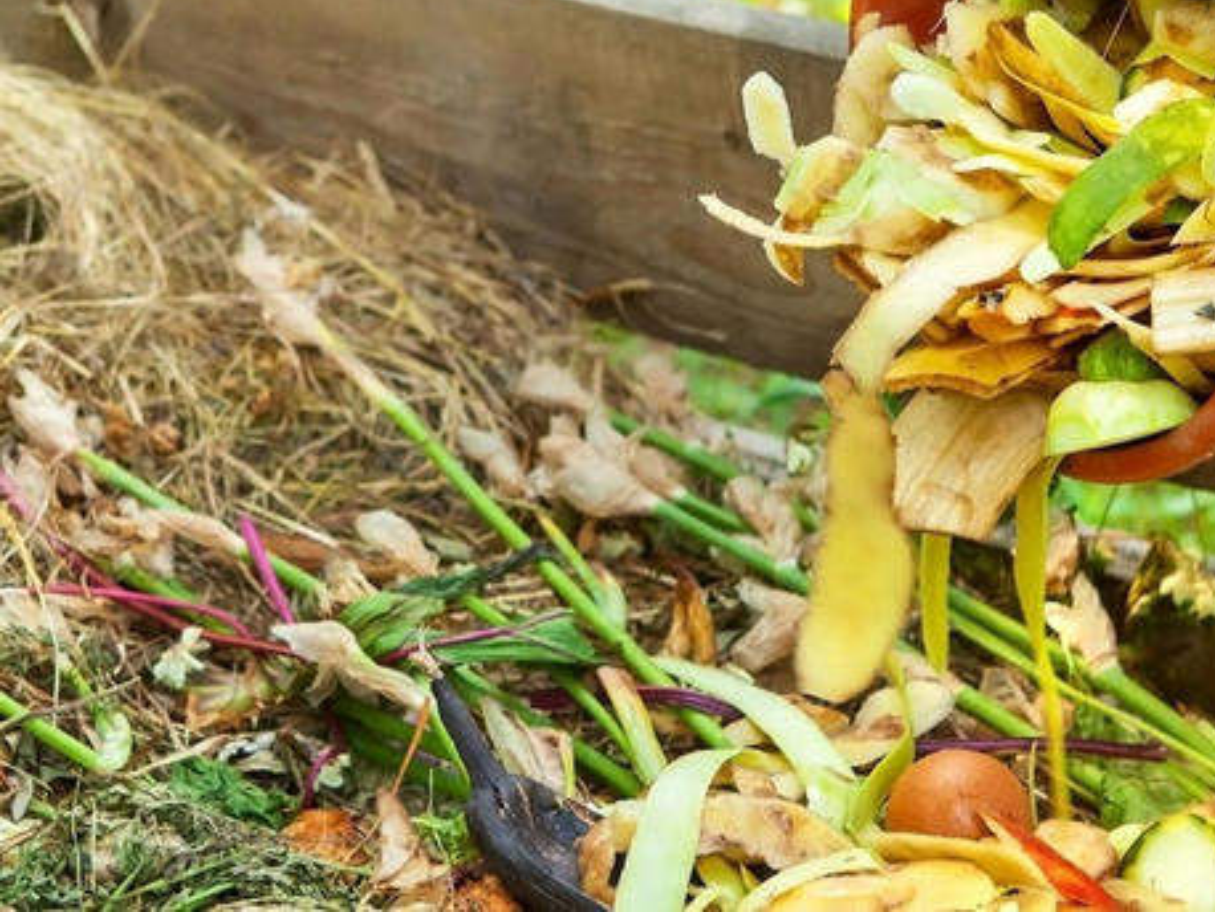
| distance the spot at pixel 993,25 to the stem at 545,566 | 208 mm. |
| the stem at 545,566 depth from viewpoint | 979 mm. |
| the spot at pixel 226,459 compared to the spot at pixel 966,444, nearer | The spot at pixel 966,444. |
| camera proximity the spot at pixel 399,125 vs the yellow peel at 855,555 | The yellow peel at 855,555. |
